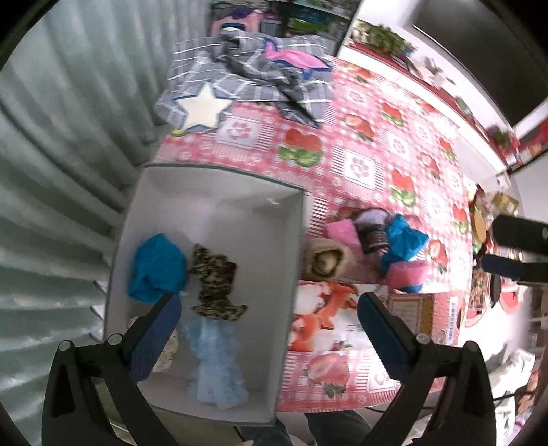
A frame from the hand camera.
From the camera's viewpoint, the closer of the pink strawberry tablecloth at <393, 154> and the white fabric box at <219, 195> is the white fabric box.
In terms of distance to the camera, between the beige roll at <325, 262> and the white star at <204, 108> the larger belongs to the white star.
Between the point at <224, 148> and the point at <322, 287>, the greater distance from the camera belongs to the point at <224, 148>.
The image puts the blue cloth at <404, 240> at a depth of 27.7 cm.
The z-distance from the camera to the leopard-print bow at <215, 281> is 24.0 cm.
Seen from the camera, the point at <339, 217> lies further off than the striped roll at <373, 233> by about 4.9 cm.
